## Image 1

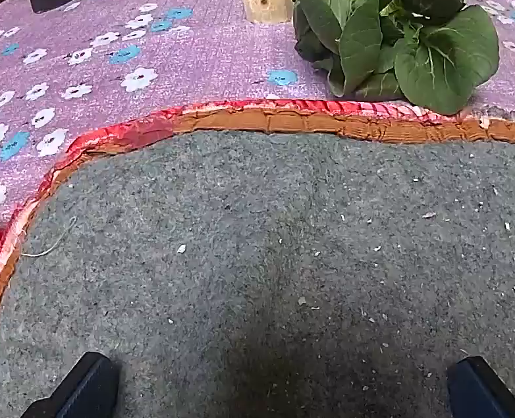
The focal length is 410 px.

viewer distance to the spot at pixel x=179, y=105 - 21 centimetres
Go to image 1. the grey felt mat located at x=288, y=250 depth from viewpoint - 13 centimetres
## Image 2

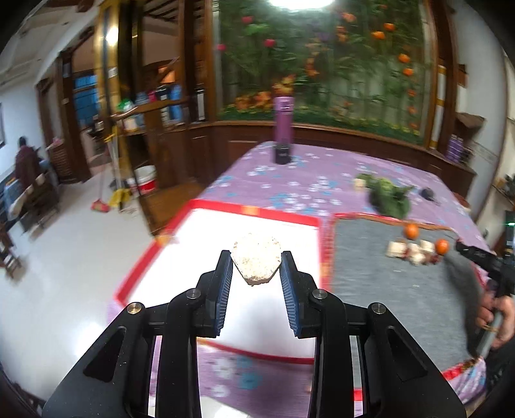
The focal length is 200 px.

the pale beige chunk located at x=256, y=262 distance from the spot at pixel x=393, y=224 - 40 centimetres
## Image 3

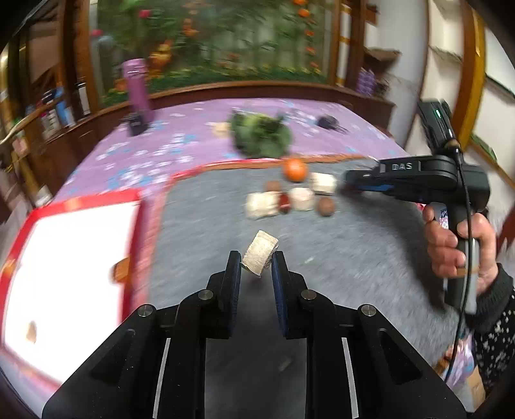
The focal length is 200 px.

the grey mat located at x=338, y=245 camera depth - 21 centimetres
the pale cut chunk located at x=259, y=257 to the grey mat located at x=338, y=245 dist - 13 centimetres
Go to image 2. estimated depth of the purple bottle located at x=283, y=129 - 67 centimetres
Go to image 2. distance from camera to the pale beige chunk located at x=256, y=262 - 11 centimetres
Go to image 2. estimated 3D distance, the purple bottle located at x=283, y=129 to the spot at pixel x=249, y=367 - 69 centimetres
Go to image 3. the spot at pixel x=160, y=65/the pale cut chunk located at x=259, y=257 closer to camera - the pale cut chunk located at x=259, y=257
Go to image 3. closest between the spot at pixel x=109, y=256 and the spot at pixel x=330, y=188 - the spot at pixel x=109, y=256
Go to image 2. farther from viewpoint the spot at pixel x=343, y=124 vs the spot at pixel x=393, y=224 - the spot at pixel x=343, y=124
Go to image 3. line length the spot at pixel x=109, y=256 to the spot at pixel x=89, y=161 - 36 centimetres
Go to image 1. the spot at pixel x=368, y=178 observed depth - 15 centimetres
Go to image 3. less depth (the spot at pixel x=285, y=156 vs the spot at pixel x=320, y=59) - the spot at pixel x=285, y=156
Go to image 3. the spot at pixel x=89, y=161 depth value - 36 centimetres
